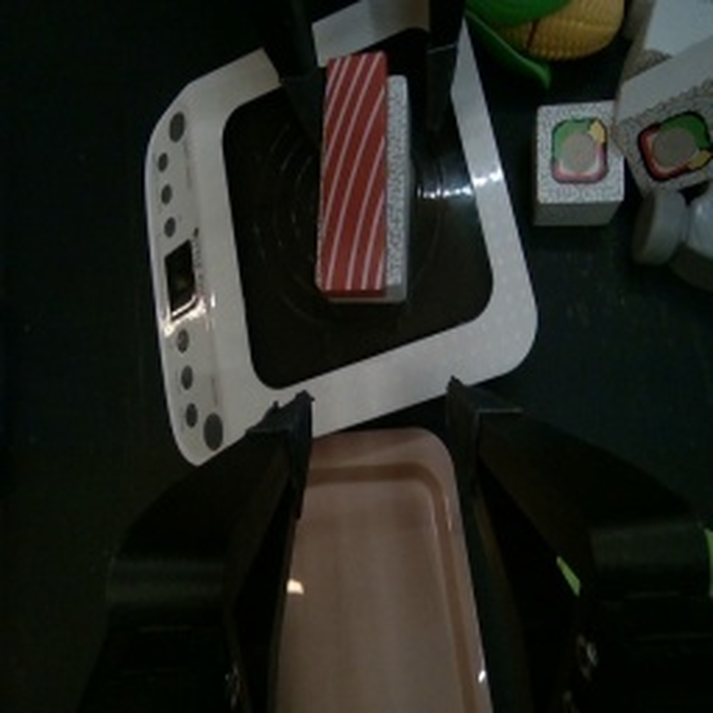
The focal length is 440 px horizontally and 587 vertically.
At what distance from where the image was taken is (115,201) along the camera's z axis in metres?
0.270

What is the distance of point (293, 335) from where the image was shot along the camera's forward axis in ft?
0.671

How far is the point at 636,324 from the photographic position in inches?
8.06

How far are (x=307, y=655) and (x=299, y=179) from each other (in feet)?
0.577

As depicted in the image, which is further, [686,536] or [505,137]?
[505,137]

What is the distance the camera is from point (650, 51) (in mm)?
185

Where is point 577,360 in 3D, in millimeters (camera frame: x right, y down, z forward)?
(105, 2, 208)

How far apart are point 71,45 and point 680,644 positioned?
0.385 meters

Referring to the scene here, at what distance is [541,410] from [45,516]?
0.279 m

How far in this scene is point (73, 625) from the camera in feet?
0.789

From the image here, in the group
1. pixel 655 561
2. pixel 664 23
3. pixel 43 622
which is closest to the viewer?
pixel 655 561

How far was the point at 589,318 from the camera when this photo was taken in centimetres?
20.9

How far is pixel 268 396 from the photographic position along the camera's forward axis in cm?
20.2

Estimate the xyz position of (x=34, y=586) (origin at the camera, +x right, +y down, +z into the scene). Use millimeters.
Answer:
(-186, 100, 249)

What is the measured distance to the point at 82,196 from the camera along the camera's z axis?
0.905 ft

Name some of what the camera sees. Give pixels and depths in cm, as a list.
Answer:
- pink tray (380, 586): 21.2 cm
- scale (210, 279): 21.8 cm
- sushi (363, 168): 17.4 cm

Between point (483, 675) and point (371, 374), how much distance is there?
112 mm

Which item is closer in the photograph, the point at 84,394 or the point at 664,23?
the point at 664,23
